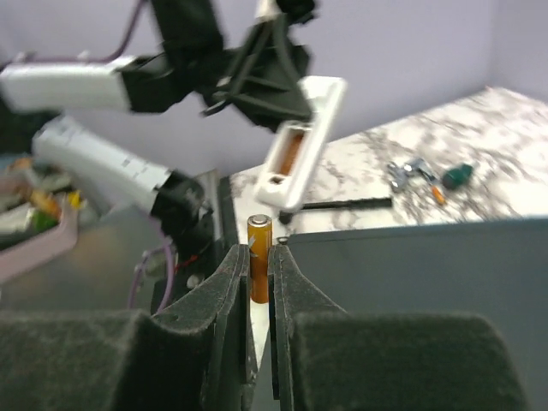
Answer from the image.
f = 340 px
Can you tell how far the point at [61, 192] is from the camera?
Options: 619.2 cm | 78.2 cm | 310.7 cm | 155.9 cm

78.2 cm

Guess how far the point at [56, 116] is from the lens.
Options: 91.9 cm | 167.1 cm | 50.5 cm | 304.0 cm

50.5 cm

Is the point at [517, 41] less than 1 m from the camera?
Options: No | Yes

Yes

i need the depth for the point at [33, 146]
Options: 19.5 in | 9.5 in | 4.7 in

19.5 in

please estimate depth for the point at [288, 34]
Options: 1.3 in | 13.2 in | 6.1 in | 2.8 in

13.2 in

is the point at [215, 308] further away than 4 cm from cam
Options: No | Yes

Yes

